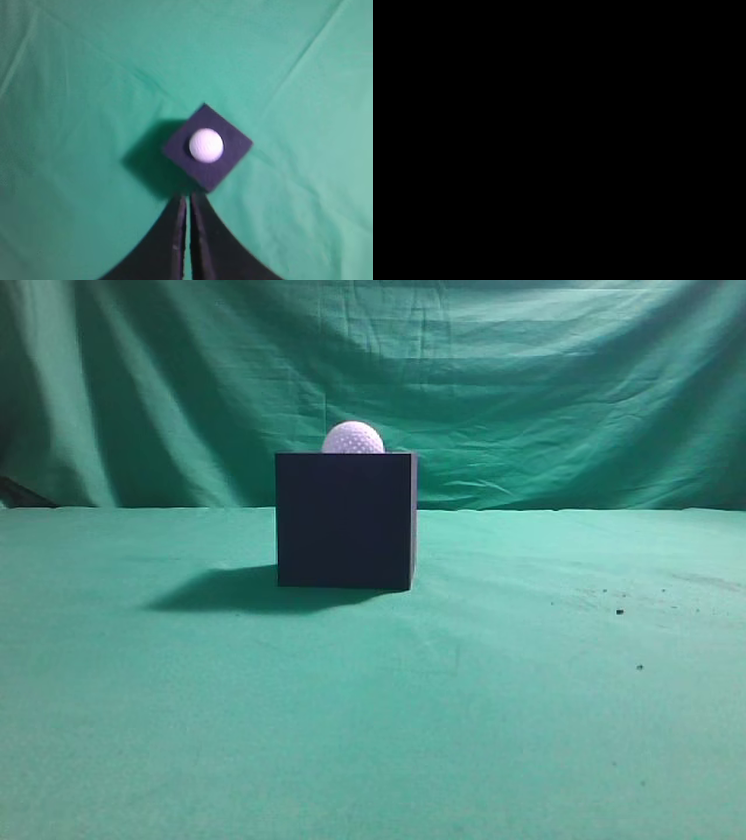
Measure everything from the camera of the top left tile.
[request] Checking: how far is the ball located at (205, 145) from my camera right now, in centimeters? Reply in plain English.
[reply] The ball located at (205, 145) is at a depth of 35.8cm.
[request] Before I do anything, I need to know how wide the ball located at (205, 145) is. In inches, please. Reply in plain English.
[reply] In reality, the ball located at (205, 145) is 1.7in wide.
